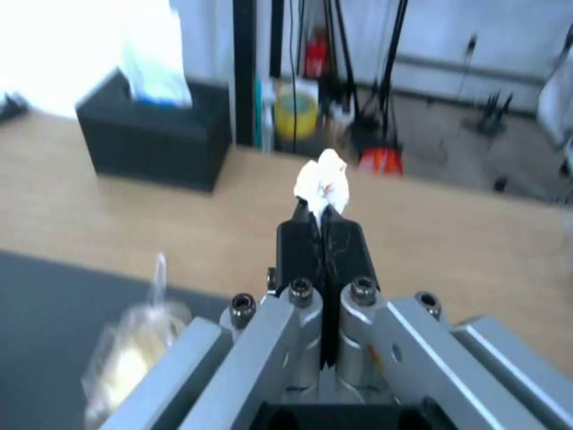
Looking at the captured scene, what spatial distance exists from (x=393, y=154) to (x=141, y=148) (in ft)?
4.409

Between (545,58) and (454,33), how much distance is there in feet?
2.549

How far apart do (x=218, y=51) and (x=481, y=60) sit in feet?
8.592

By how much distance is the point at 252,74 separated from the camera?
2.095 feet

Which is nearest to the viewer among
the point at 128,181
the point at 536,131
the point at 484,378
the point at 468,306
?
the point at 484,378

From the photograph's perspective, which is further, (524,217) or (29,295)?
(524,217)

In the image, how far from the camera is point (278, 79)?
3.958 feet

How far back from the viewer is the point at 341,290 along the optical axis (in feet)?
0.329

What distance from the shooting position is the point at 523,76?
2.459 meters

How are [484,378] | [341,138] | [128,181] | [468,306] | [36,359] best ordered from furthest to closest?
[341,138]
[128,181]
[468,306]
[36,359]
[484,378]

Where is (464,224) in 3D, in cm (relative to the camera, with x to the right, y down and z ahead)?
(29.8, 1.0, 49.0)

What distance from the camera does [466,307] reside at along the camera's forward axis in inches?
15.23

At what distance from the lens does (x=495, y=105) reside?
2519mm

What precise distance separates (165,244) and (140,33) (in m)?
0.225

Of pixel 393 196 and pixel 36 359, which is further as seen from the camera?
pixel 393 196

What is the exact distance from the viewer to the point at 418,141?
2.246 metres

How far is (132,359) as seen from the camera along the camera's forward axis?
25.2 centimetres

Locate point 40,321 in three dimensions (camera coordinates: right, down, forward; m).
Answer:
(-0.279, 0.089, 0.325)

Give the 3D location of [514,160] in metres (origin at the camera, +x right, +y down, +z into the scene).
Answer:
(1.756, -0.324, 2.229)

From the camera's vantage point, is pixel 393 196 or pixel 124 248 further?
pixel 393 196

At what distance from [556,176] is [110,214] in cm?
284.3

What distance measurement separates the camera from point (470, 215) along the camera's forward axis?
0.504 m

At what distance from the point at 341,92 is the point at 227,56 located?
1630mm
